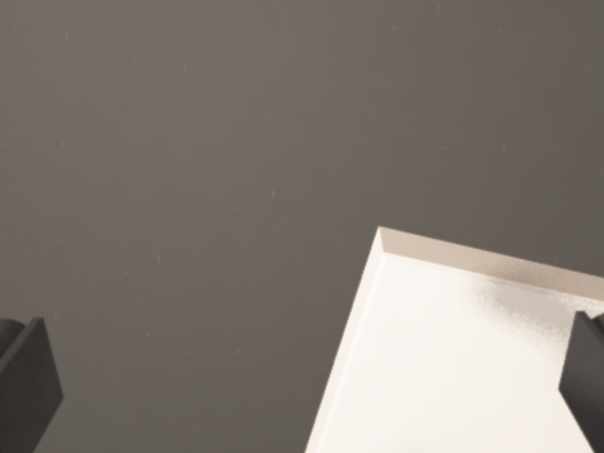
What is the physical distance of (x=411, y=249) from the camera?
266 millimetres

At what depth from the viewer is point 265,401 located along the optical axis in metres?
1.12

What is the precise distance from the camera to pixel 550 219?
92.3 centimetres

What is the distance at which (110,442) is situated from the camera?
1.19 metres

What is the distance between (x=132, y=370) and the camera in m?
1.10

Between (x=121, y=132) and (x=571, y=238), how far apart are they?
742 millimetres

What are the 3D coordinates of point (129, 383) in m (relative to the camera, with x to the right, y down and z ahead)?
(-0.329, 0.301, 1.117)

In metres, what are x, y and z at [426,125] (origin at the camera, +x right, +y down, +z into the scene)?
(0.188, -0.152, 0.864)

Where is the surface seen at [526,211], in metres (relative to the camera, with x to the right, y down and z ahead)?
(0.367, -0.024, 0.919)

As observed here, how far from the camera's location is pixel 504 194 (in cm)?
90.7

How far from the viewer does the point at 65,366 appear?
1.10m

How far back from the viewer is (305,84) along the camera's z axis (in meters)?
0.85

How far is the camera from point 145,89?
86.2 centimetres

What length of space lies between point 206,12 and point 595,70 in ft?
1.84

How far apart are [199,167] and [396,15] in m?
0.37
